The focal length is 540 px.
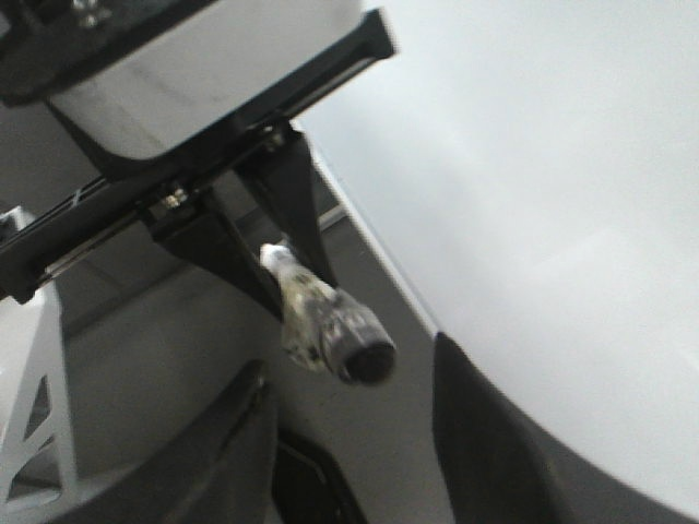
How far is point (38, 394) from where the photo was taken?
473 mm

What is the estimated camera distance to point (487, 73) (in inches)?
13.60

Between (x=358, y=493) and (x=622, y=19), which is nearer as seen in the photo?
(x=622, y=19)

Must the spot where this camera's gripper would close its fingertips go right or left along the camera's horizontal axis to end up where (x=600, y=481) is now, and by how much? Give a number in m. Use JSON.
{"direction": "right", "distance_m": 0.029}

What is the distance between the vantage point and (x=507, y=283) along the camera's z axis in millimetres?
370

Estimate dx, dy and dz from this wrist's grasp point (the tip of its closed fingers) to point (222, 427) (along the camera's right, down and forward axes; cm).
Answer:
(-2.2, -0.5, -3.3)

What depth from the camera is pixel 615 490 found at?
2.58 inches

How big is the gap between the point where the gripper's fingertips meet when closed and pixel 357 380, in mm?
56

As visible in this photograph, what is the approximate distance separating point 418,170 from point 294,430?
0.882 meters

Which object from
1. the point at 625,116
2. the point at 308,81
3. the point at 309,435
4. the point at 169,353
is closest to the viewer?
the point at 308,81

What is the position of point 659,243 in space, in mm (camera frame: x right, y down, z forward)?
(164, -3, 283)

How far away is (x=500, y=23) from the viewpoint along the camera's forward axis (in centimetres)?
32.8

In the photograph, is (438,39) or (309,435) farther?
(309,435)

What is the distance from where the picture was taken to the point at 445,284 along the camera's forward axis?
0.412 meters

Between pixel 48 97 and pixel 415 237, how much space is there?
1.084 feet

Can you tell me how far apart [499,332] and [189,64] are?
0.312m

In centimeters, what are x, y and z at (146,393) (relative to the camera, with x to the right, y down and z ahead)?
(-47.0, 34.0, 127.9)

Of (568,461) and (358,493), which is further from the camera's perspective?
(358,493)

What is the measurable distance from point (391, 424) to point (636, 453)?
0.826 meters

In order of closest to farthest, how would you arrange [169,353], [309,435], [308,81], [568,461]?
[568,461], [308,81], [309,435], [169,353]

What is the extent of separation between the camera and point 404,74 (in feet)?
1.328

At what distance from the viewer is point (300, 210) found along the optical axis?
217 millimetres

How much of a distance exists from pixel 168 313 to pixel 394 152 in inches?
42.53

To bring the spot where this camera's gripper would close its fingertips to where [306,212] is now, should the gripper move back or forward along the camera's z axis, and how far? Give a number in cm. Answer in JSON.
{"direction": "forward", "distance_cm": 10.2}

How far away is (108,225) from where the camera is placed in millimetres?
193

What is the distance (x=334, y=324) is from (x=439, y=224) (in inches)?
9.51

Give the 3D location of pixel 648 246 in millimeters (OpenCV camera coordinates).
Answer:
(161, -2, 288)
